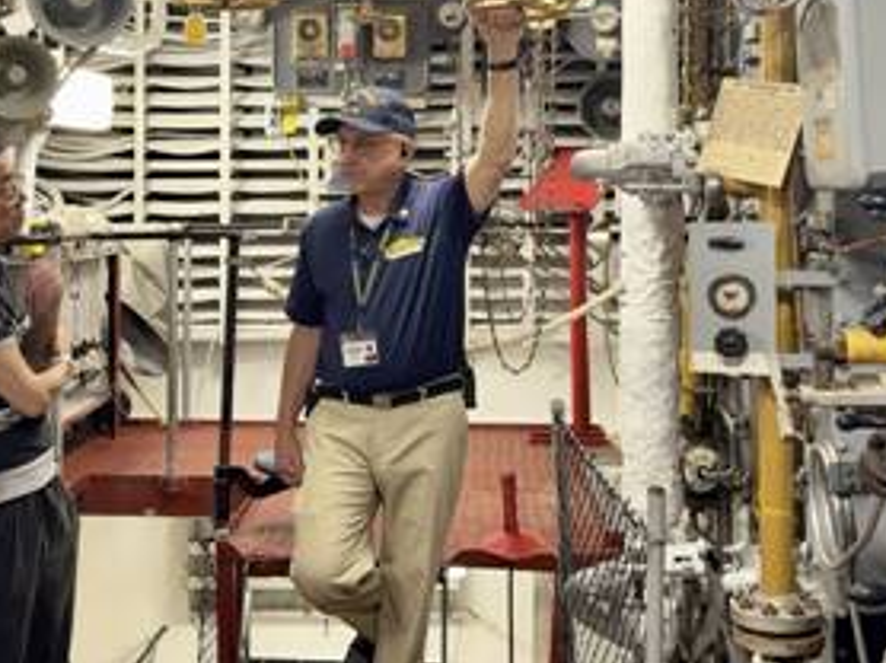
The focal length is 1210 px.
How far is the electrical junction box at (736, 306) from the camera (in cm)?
222.5
